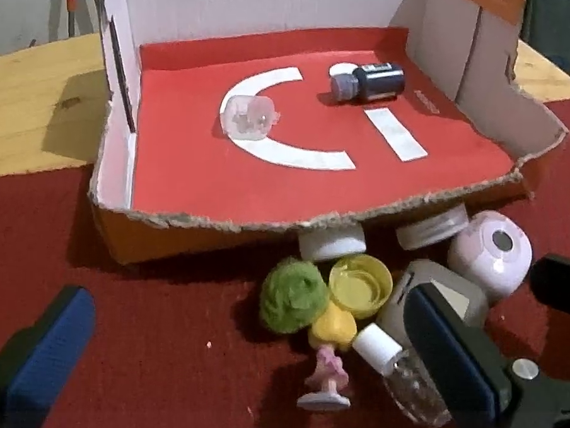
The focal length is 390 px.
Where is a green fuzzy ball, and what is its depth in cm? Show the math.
Position in the image: (290, 296)
Edge pixels: (267, 273), (314, 320)
Apparent size = √((314 - 267)² + (320 - 273)²) = 66 px
Physical size ≈ 2.7 cm
Distance = focal length × physical size / apparent size = 390 × 2.7 / 66 = 16.0 cm
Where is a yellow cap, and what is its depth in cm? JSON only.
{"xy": [360, 285], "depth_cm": 17.3}
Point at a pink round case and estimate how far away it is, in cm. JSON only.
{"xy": [491, 253], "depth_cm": 16.1}
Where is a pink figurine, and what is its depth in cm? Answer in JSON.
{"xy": [327, 378], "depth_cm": 13.5}
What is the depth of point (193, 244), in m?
0.165
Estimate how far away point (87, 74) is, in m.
0.348
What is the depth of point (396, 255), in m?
0.194
